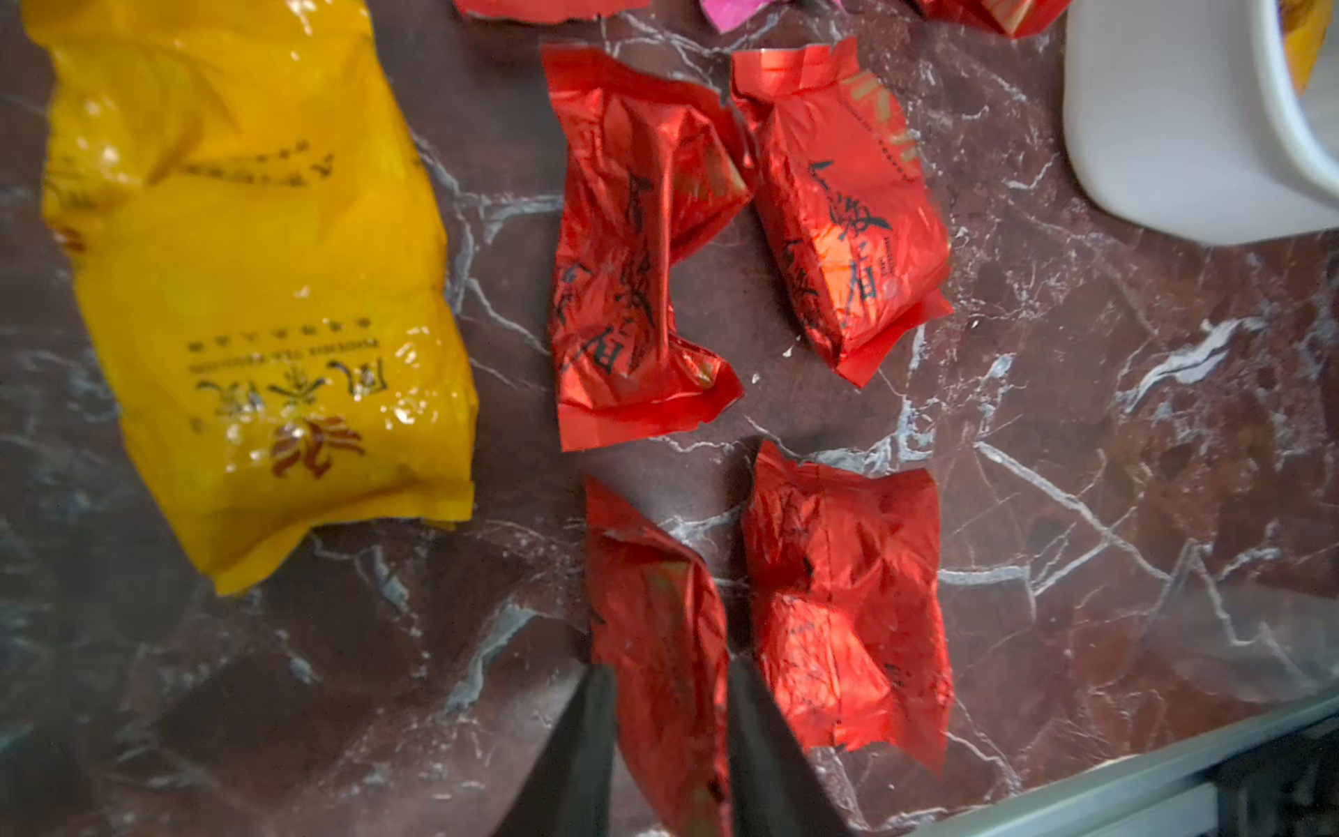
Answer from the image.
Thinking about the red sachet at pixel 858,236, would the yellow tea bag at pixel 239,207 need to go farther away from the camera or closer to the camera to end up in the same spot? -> farther
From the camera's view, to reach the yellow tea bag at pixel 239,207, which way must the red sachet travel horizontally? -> left
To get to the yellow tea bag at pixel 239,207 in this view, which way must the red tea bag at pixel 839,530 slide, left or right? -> left
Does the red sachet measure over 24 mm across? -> yes
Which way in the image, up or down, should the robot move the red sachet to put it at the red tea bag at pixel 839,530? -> down
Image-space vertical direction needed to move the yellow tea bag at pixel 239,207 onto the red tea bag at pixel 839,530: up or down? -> down
